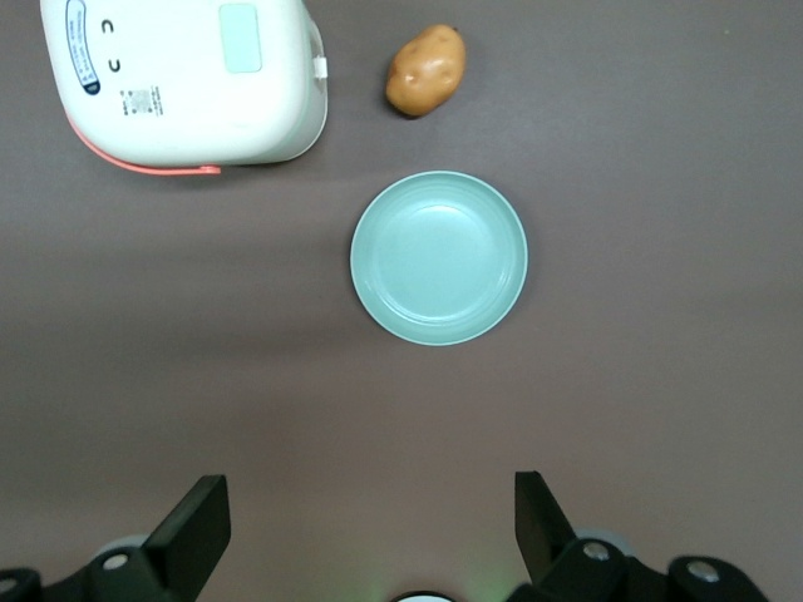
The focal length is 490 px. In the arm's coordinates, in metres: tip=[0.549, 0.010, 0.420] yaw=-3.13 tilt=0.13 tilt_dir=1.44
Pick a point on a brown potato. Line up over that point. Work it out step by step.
Brown potato: pixel (424, 74)
Where the gripper would land: (406, 257)
Gap right in the picture ≈ 0.022 m
Gap up in the picture ≈ 0.186 m
Picture right, in the arm's axes = (cos(yaw), sin(yaw)) = (cos(-3.13), sin(-3.13)) = (-1.000, -0.012)
Picture up, in the arm's axes = (-sin(yaw), cos(yaw)) = (0.012, -1.000)
Move = gap right · picture right + gap up · picture up = 0.022 · (-1.000, -0.012) + 0.186 · (0.012, -1.000) = (-0.020, -0.186) m
Goal = tip + move = (0.549, 0.010) + (-0.020, -0.186) = (0.529, -0.176) m
Length of the move = √((-0.020)² + (-0.186)²) = 0.187 m
Lined up already (within 0.02 m)? 0.187 ≥ 0.02, so no
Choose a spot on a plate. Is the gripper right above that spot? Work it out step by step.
Plate: pixel (439, 245)
Where the gripper would land: (406, 257)
Gap right in the picture ≈ 0.038 m
Gap up in the picture ≈ 0.013 m
Picture right, in the arm's axes = (cos(yaw), sin(yaw)) = (cos(-3.13), sin(-3.13)) = (-1.000, -0.012)
Picture up, in the arm's axes = (-sin(yaw), cos(yaw)) = (0.012, -1.000)
Move = gap right · picture right + gap up · picture up = 0.038 · (-1.000, -0.012) + 0.013 · (0.012, -1.000) = (-0.038, -0.013) m
Goal = tip + move = (0.549, 0.010) + (-0.038, -0.013) = (0.511, -0.003) m
Length of the move = √((-0.038)² + (-0.013)²) = 0.040 m
Lined up (within 0.02 m)? 0.040 ≥ 0.02, so no
